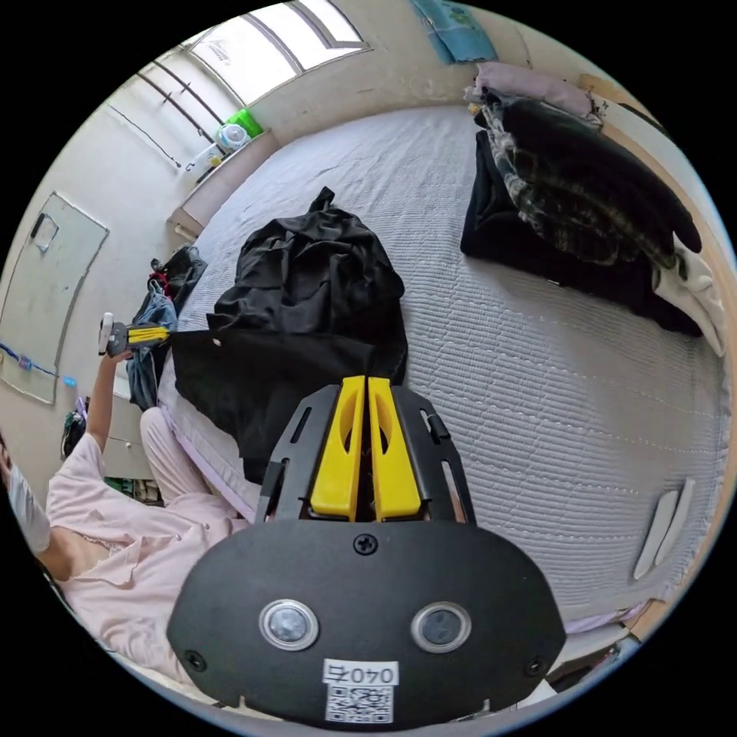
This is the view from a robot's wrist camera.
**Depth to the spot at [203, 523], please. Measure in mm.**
388 mm

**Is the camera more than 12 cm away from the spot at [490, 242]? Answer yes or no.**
yes

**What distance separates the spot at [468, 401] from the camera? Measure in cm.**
24.7 cm

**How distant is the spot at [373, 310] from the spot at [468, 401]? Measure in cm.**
17.6 cm

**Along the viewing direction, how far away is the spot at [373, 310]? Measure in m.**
0.297 m

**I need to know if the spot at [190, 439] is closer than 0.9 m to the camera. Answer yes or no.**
yes

